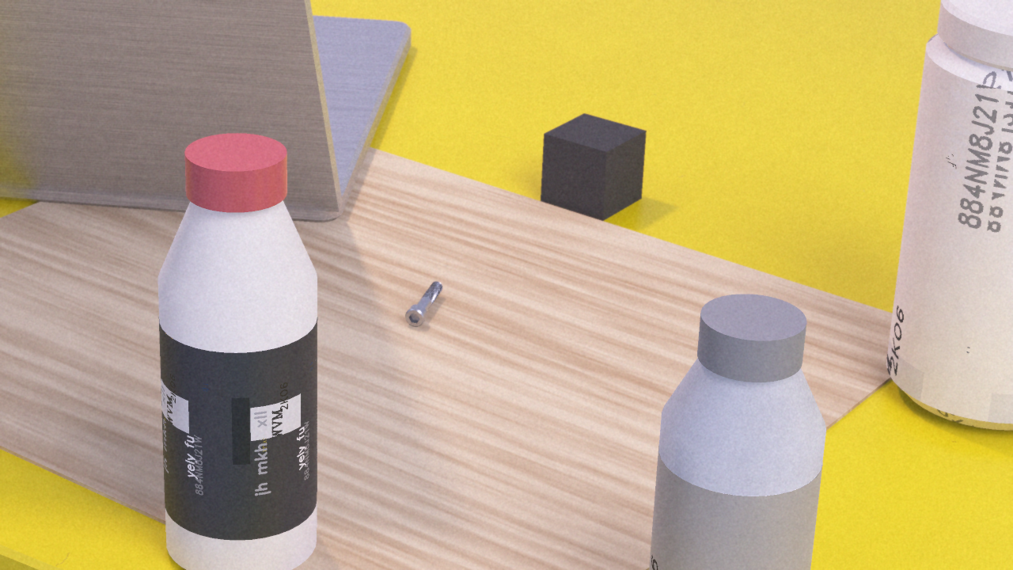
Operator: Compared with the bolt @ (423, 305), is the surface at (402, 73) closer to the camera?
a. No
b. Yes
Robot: a. No
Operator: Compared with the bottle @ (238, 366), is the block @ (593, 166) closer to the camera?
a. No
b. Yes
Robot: a. No
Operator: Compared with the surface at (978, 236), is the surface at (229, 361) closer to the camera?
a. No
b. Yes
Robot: b. Yes
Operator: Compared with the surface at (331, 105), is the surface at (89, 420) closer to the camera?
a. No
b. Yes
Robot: b. Yes
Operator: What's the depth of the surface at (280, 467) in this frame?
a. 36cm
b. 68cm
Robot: b. 68cm
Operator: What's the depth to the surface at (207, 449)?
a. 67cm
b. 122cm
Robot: a. 67cm
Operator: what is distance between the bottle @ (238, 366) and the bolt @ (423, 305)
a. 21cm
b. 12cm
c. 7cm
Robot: a. 21cm
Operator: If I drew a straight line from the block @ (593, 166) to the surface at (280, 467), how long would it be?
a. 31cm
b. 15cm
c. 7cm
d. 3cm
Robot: a. 31cm
